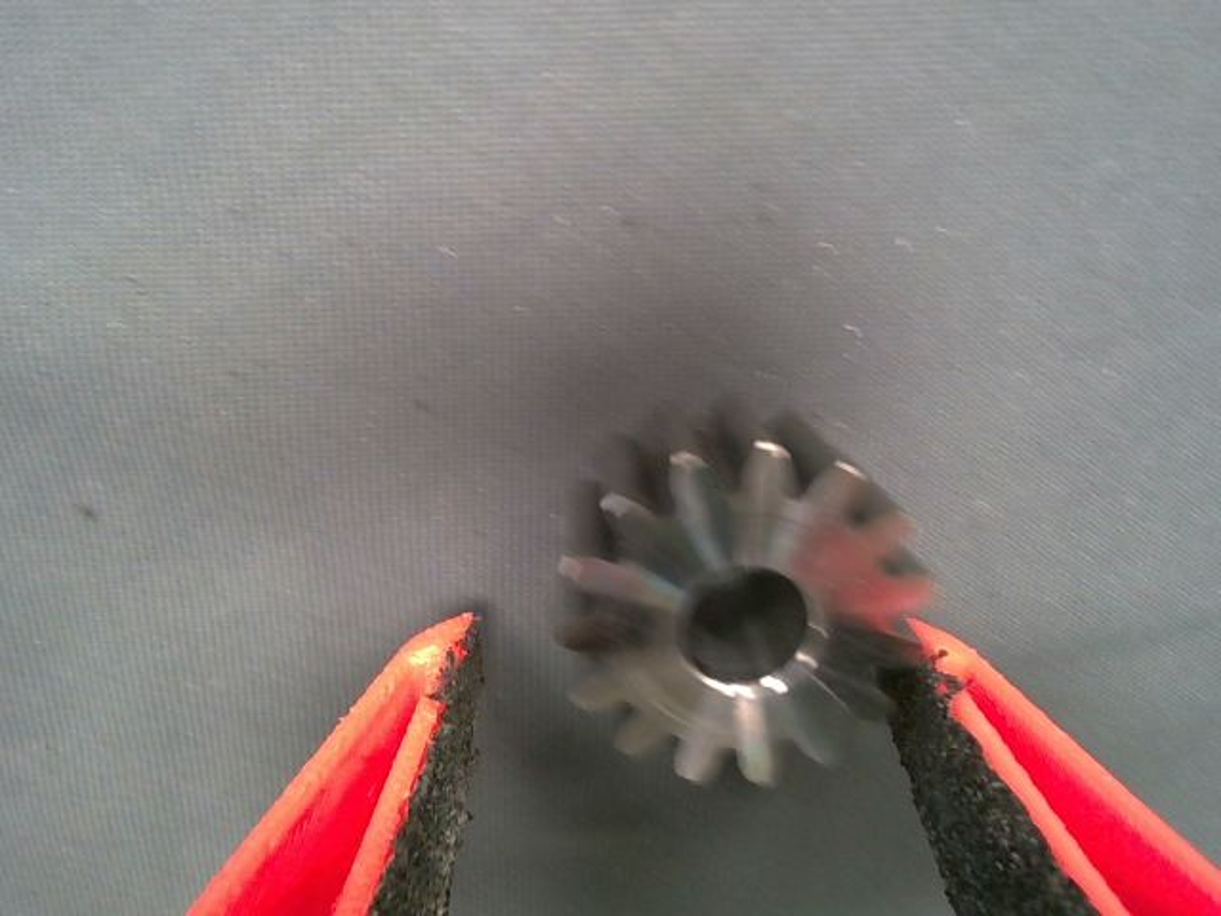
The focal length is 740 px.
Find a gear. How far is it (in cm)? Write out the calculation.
Pixel: (783, 649)
Endpoints: (584, 627), (928, 595)
Size in pixels = √((928 − 584)² + (627 − 595)²) = 345 px
Actual size ≈ 4.0 cm
Depth = focal length × actual size / size in pixels = 740 × 4.0 / 345 = 8.6 cm
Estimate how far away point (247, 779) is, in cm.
11.4
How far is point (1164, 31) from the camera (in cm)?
8.6
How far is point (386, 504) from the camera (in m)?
0.101
